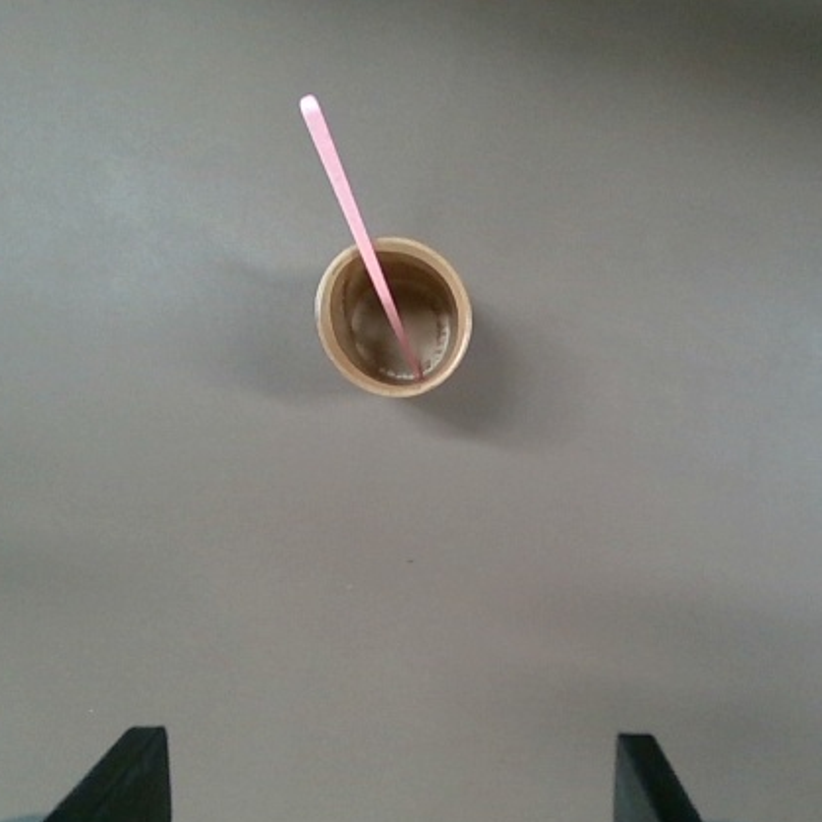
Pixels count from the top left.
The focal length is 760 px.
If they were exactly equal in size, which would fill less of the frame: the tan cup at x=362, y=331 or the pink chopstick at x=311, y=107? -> the tan cup
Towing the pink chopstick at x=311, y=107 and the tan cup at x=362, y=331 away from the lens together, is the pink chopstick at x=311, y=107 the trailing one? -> yes
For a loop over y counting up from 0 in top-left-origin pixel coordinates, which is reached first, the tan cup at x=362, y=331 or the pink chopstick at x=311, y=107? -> the pink chopstick
